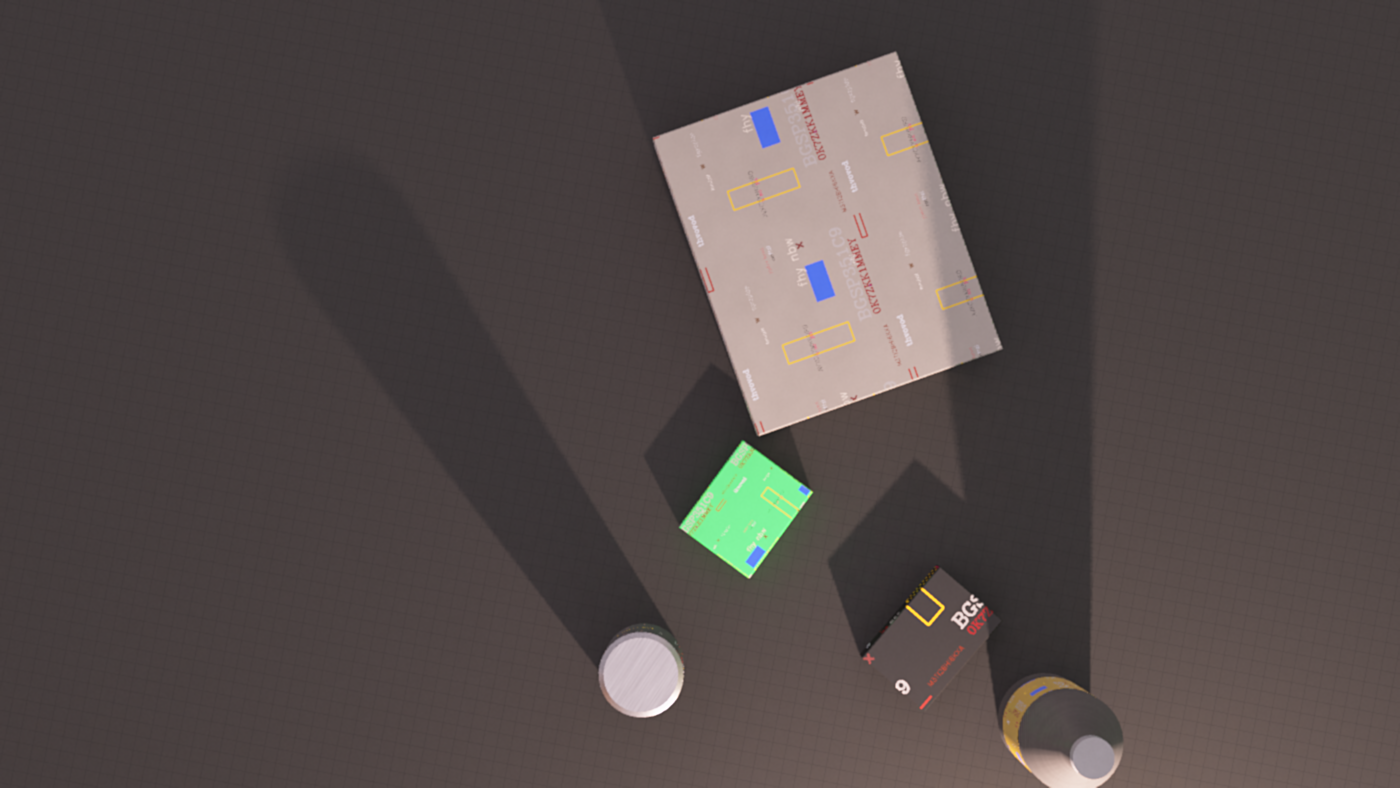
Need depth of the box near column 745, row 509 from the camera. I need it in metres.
2.35 m
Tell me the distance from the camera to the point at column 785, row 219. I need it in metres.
2.32 m
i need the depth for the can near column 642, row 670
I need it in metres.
2.25 m
